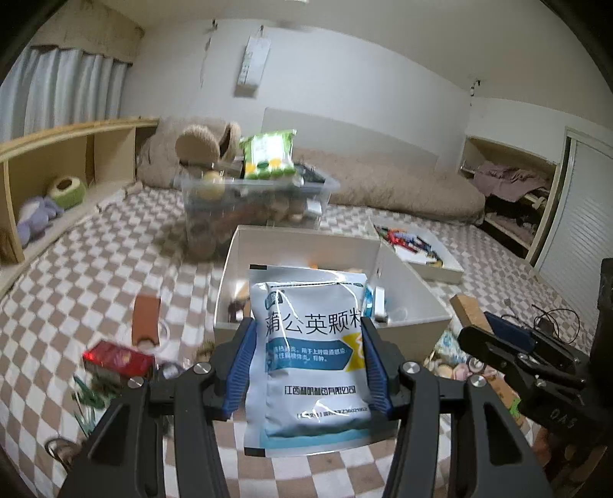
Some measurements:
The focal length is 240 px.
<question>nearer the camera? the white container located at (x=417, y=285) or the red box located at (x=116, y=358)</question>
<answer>The red box</answer>
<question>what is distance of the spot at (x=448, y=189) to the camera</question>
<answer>114.0 cm</answer>
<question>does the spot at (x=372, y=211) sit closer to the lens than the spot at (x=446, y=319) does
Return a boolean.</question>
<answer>False</answer>
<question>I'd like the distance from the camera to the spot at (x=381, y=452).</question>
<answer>20.1 cm</answer>
